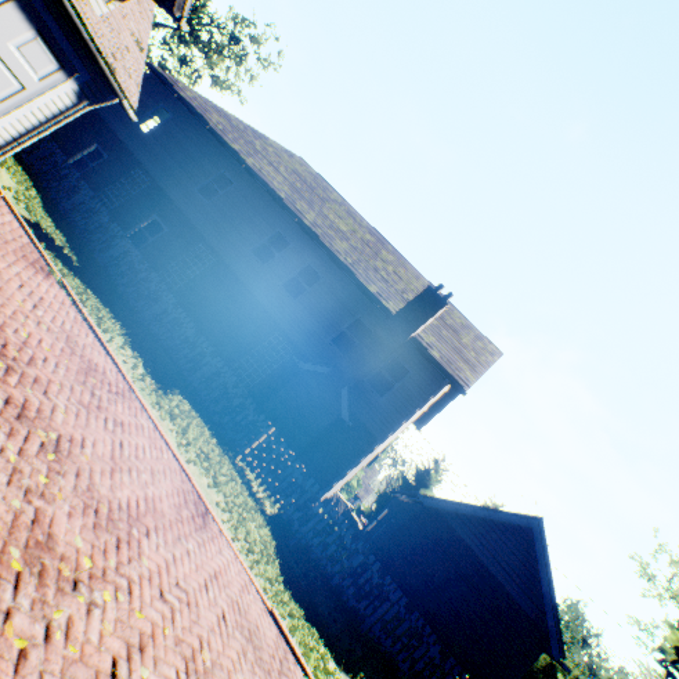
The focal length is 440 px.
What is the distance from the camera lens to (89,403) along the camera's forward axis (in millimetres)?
6241

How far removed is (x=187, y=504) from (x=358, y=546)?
6.03m

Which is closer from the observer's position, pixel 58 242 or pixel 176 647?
pixel 176 647

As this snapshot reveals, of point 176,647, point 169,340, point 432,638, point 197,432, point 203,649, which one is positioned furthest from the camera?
point 169,340

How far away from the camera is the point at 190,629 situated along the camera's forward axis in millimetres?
4812

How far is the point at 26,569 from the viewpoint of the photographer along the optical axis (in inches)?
130

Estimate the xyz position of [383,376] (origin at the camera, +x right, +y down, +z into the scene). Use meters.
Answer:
(1.64, 1.36, 16.48)

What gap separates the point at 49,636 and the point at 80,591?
0.58m

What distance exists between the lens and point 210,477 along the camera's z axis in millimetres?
9245

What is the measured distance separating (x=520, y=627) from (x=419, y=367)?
8.43 metres

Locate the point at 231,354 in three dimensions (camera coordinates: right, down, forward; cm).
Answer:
(-401, 54, 1651)

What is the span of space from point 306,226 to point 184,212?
5338 millimetres

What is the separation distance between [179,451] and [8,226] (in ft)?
18.0

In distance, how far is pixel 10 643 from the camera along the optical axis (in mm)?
2803

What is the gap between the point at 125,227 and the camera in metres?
18.3

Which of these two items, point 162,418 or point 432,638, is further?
point 432,638

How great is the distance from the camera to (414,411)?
1555 centimetres

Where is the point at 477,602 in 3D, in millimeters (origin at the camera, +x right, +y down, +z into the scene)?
(4233, 8009, 13857)

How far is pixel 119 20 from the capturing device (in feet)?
33.0

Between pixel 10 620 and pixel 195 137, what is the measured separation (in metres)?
20.6

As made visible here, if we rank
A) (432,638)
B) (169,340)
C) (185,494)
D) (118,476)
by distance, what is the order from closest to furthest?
(118,476)
(185,494)
(432,638)
(169,340)

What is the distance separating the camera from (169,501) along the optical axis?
656 centimetres

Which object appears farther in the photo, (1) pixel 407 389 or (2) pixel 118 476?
(1) pixel 407 389
